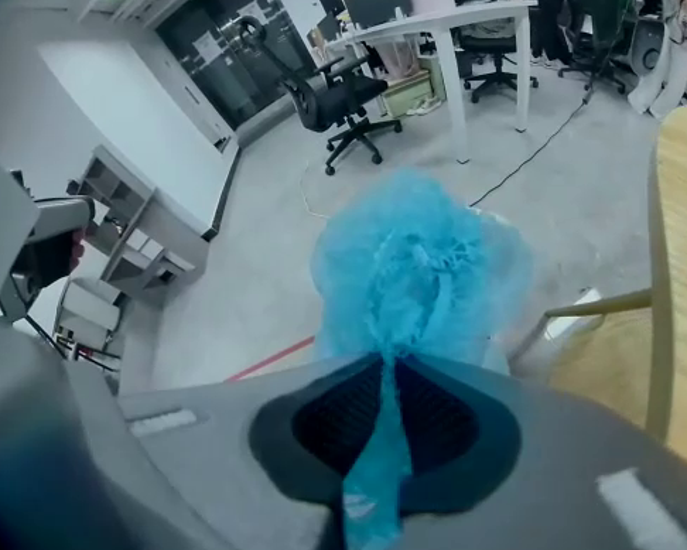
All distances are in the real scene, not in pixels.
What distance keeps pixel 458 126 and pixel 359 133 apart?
0.756 meters

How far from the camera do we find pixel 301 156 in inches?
75.52

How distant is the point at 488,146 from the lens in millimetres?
913

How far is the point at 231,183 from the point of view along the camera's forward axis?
2.572m

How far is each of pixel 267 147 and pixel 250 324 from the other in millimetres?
2495

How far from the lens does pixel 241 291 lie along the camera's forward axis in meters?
1.383

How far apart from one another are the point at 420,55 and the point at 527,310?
2.007m

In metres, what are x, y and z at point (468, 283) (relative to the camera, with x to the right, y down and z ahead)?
(0.061, 0.005, 0.094)

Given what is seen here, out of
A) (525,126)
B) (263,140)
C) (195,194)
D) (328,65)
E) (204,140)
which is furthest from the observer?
(263,140)

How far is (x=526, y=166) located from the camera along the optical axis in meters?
0.745

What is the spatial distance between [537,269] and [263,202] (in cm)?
197.9

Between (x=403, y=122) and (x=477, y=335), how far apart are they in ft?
6.102

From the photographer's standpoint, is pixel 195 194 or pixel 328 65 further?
pixel 195 194

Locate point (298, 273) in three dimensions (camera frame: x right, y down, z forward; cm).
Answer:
(-24.4, -0.6, 118.5)

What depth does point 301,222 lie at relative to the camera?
1384mm

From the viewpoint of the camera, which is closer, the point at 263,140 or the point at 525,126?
the point at 525,126

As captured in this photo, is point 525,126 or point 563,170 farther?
point 525,126

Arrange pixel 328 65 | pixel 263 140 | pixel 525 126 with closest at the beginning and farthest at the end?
pixel 525 126
pixel 328 65
pixel 263 140

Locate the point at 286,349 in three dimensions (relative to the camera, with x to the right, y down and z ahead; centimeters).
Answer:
(-27.5, 35.4, 101.0)

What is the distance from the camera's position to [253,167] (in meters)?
2.463

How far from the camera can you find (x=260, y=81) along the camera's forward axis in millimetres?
2804

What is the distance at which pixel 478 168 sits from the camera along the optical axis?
2.915 ft

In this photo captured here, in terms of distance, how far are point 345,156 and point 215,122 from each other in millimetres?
3113
